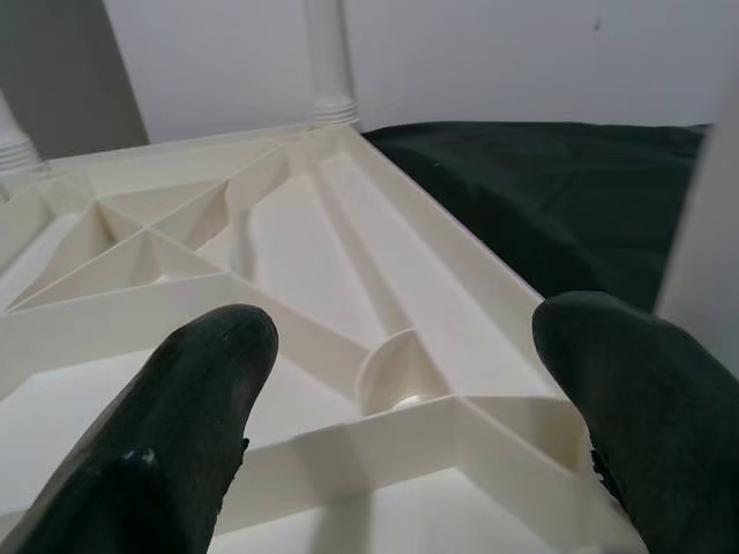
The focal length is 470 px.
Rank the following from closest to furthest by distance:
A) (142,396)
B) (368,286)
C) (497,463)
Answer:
(142,396)
(497,463)
(368,286)

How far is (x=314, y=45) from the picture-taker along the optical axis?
1.496ft

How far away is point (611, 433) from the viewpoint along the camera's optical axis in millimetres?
75

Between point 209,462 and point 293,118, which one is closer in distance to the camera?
point 209,462

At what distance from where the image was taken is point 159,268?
26.7cm

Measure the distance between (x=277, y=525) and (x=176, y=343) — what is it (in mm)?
80

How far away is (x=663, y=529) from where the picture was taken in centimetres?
6.5

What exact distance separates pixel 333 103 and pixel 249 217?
0.21 metres

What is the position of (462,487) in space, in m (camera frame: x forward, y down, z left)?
(0.135, 0.063, -0.027)

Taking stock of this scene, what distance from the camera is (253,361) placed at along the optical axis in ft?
0.29

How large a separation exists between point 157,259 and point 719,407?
26.6 cm

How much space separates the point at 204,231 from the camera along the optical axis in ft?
1.01

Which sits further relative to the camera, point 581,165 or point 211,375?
point 581,165

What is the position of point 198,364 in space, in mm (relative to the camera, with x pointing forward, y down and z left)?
(71, 14, 26)

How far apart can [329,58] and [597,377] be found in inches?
17.68

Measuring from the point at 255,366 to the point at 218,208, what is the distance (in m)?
0.25

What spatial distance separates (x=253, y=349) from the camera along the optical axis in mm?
89

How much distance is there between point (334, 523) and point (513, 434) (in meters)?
0.06

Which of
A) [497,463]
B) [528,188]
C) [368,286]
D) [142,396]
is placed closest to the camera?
[142,396]

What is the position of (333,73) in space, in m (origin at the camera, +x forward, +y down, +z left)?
(0.464, -0.198, 0.036)

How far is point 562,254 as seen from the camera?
23.5 cm

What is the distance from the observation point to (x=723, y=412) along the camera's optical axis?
6.0cm

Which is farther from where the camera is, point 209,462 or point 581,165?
point 581,165
